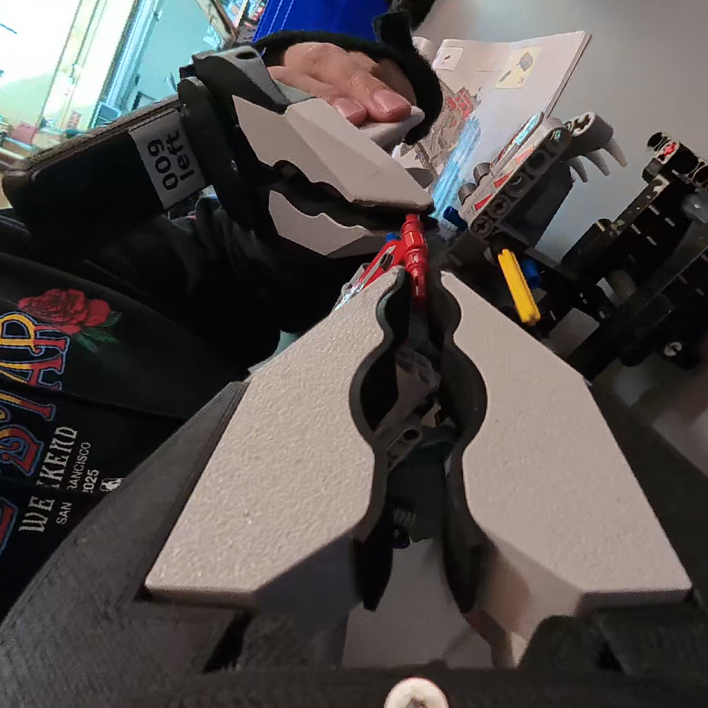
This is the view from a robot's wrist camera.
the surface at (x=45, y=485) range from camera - 29.0 cm.
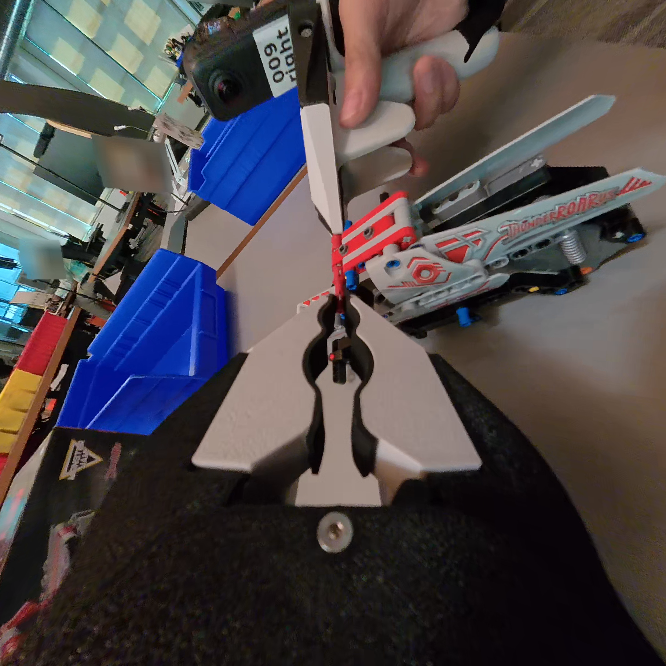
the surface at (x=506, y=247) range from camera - 12.1 cm.
